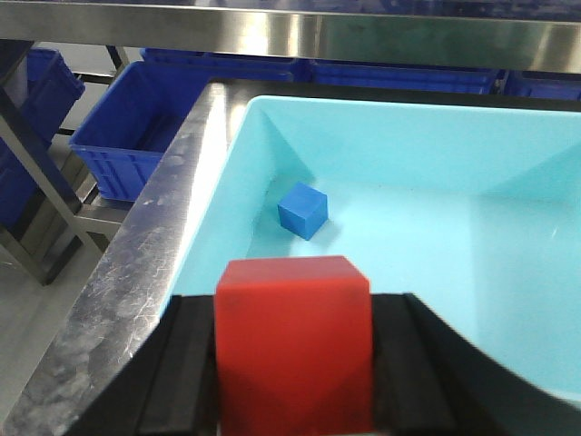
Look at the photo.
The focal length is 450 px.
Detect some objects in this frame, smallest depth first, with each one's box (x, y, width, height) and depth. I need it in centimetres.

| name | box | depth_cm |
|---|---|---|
| blue cube | [278, 183, 50, 58] | 40.2 |
| light blue tray | [173, 97, 408, 302] | 42.6 |
| blue plastic crate | [311, 60, 190, 34] | 105.0 |
| blue plastic crate | [70, 62, 222, 139] | 106.4 |
| blue plastic crate | [0, 48, 84, 180] | 135.1 |

